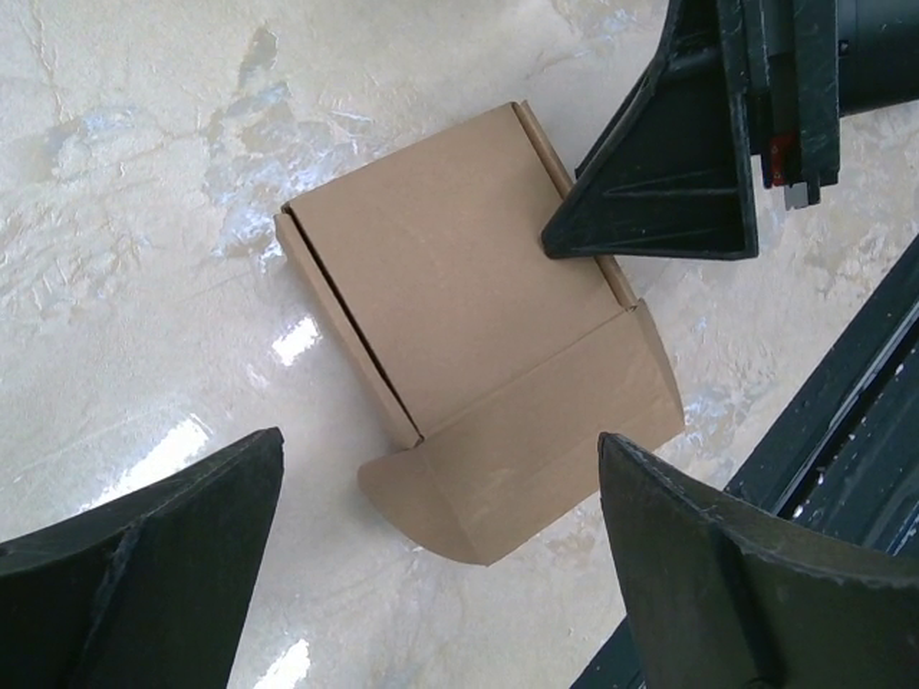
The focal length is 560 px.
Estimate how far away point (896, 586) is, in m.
0.05
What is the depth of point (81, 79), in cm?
25.0
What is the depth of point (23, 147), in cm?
24.2
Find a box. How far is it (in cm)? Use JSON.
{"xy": [496, 352], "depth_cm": 22.0}
